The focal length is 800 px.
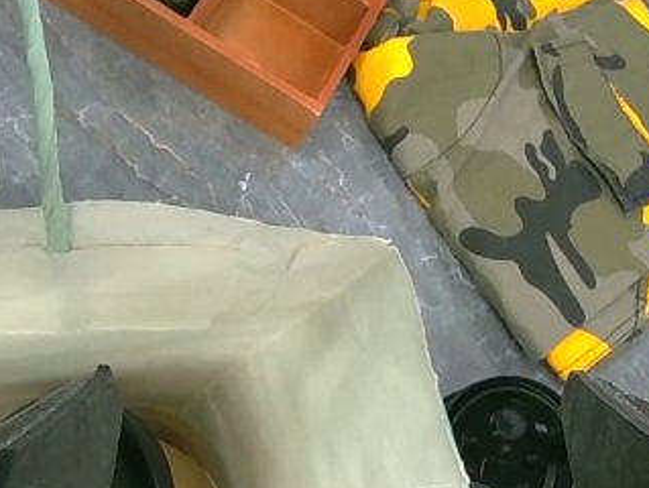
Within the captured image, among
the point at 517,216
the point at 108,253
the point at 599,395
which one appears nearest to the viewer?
the point at 599,395

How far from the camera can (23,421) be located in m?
0.120

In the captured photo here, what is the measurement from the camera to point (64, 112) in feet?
1.501

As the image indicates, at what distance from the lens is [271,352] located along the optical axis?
9.75 inches

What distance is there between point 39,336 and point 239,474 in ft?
0.449

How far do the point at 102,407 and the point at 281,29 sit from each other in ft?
1.367

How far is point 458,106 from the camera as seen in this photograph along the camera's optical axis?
50.8 cm

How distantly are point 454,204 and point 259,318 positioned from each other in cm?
29.2

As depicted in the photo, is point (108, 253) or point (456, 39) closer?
point (108, 253)

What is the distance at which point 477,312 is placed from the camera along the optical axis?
504mm

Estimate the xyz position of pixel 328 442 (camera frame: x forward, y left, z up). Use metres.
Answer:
(0.229, -0.001, -0.058)

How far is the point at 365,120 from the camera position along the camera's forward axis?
0.521 metres

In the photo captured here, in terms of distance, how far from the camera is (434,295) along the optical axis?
19.59 inches

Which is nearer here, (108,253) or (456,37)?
(108,253)

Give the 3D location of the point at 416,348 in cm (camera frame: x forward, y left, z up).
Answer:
(18.6, -2.2, -2.5)

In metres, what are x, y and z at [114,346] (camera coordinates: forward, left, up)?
(0.223, 0.058, -0.029)

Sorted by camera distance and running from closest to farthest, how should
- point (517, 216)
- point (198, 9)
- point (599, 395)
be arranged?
point (599, 395)
point (198, 9)
point (517, 216)

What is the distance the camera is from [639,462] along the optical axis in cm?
11.0

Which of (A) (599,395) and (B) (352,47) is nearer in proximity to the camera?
(A) (599,395)

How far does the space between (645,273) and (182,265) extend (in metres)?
0.406

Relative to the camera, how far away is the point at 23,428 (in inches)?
4.53

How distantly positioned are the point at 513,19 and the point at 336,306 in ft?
1.433
